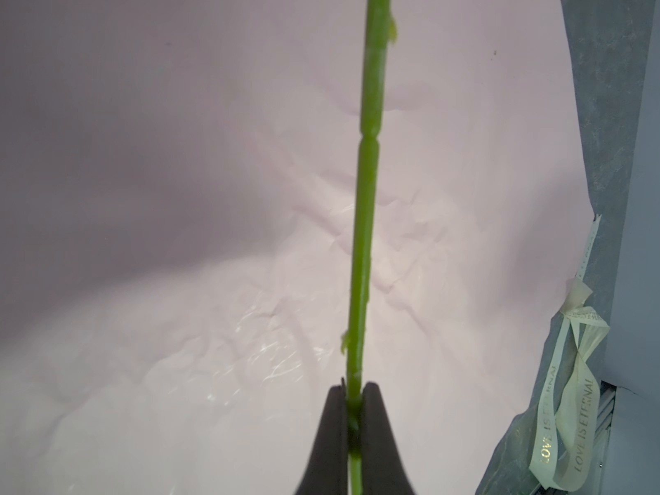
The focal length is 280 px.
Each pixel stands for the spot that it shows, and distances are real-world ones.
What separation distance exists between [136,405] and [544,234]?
0.35m

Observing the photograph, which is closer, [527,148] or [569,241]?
[527,148]

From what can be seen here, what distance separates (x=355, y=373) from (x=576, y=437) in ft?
1.51

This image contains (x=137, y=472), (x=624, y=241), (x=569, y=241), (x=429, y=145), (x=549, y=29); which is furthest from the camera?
(x=624, y=241)

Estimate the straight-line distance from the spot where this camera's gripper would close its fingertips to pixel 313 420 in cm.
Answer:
9.4

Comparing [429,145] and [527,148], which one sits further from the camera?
[527,148]

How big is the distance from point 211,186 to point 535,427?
44.5cm

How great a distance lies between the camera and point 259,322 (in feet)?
0.48

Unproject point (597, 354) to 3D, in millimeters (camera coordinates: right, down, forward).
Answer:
(430, 160, 422)

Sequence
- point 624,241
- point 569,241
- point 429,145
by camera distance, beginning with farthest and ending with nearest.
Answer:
1. point 624,241
2. point 569,241
3. point 429,145

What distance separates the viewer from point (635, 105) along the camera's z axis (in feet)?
1.16

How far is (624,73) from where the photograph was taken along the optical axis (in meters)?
0.32

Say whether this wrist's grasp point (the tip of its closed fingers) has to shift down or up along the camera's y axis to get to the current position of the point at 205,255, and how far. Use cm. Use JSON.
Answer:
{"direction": "up", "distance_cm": 4.6}

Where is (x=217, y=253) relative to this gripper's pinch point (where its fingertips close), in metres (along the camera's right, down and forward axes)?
(-0.057, -0.047, 0.038)

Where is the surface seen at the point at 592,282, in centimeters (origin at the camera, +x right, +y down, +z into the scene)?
(36.8, 4.5, 36.6)

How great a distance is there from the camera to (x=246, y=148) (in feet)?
0.43

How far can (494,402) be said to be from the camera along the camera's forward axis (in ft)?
0.92

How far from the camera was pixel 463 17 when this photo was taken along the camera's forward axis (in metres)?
0.18

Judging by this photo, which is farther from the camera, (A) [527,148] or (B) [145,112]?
(A) [527,148]

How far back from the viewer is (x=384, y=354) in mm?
193

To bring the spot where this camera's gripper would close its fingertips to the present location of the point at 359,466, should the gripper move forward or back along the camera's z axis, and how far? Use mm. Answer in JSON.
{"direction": "back", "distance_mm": 34}

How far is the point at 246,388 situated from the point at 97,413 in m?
0.06

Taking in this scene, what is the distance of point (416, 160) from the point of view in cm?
17.7

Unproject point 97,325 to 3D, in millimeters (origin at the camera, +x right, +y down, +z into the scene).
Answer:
(-91, 29, 117)

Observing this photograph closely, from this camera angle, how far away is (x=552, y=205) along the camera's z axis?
27.7 cm

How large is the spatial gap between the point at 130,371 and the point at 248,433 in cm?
6.7

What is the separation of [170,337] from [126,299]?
0.077 ft
